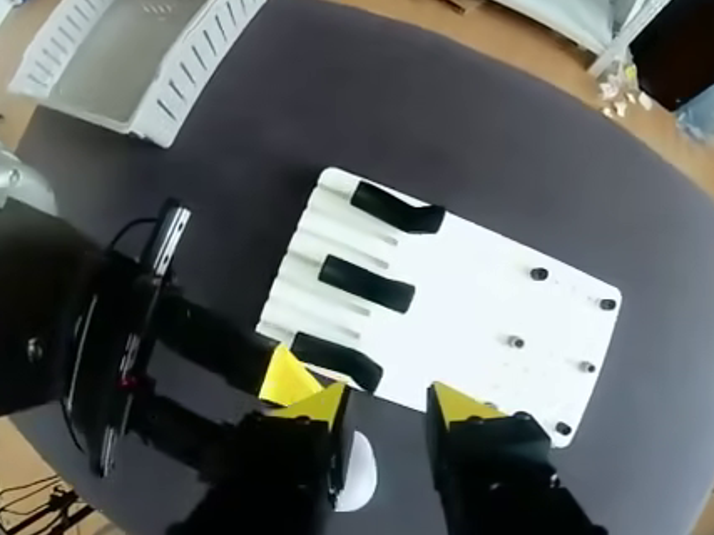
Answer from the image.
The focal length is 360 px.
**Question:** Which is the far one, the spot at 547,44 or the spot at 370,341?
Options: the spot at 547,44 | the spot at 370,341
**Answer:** the spot at 547,44

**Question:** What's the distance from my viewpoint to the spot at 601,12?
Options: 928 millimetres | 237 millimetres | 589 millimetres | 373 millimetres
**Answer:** 928 millimetres

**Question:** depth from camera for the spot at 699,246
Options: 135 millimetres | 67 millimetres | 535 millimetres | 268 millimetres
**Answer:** 268 millimetres

